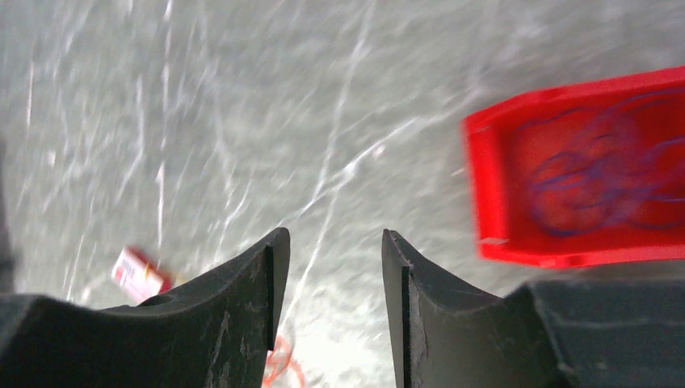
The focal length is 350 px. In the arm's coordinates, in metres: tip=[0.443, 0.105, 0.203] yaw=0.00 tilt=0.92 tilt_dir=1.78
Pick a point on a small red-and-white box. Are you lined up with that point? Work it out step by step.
Small red-and-white box: at (139, 278)
Spot straight below the gripper: (398, 216)
Offset right in the picture ≈ -0.298 m
Offset up in the picture ≈ -0.073 m
Picture right, in the arm's axes = (cos(yaw), sin(yaw)) = (cos(0.00), sin(0.00)) = (1.000, 0.000)
Picture up, in the arm's axes = (-sin(yaw), cos(yaw)) = (0.000, 1.000)
Move = offset right × picture right + offset up × picture up = -0.298 × (1.000, 0.000) + (-0.073) × (0.000, 1.000) = (-0.298, -0.073) m
Target = tip + move = (0.443, 0.105) + (-0.298, -0.073) = (0.145, 0.032) m
Length of the move = √((-0.298)² + (-0.073)²) = 0.307 m
Lined up (within 0.02 m)? 0.307 ≥ 0.02, so no
